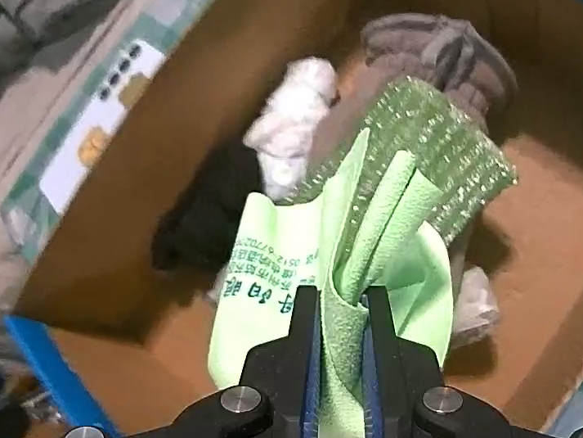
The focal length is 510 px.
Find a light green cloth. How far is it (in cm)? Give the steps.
Location: (288, 246)
Edges: (232, 254), (452, 317)
Size in the image = sqrt((452 - 232)^2 + (317 - 254)^2) = 229 px
Physical size ≈ 6.7 cm
Distance from the camera = focal length * physical size / size in the image = 510 * 6.7 / 229 = 14.9 cm
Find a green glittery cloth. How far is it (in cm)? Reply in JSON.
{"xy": [415, 117], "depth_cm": 22.9}
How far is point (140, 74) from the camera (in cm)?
39.0
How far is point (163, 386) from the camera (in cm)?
28.5
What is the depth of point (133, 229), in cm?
28.0
